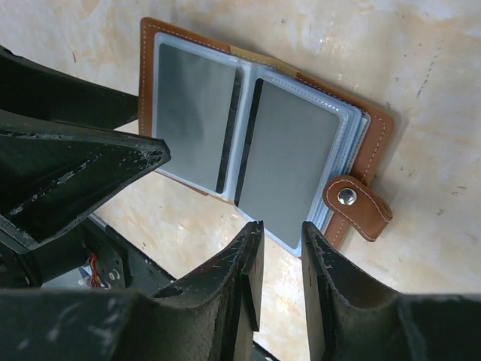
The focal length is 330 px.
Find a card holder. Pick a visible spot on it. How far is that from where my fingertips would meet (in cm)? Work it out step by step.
Where the fingertips would meet: pixel (280, 227), depth ≈ 14.9 cm
Card holder: pixel (274, 139), depth ≈ 17.9 cm
Forward = object depth - fingertip depth = 17.9 - 14.9 = 3.0 cm
Right of the fingertips ≈ -0.4 cm
Down from the fingertips ≈ -4.4 cm
Distance = √(forward² + right² + down²) = √(3.0² + (-0.4)² + (-4.4)²) = 5.3 cm
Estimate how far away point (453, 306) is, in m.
0.03
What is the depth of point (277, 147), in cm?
17.9
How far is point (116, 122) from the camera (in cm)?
22.5
